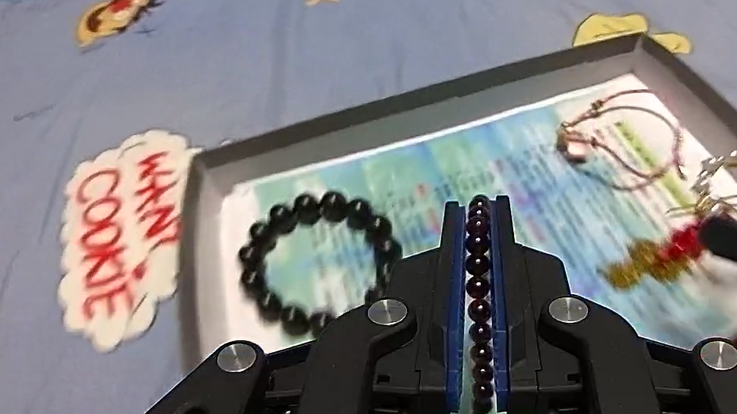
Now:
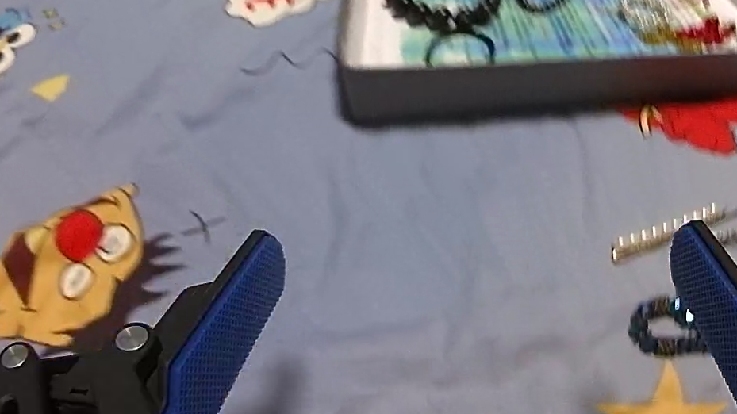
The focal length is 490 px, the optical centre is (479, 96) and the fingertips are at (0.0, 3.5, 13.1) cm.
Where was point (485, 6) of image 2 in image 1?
[380, 274]
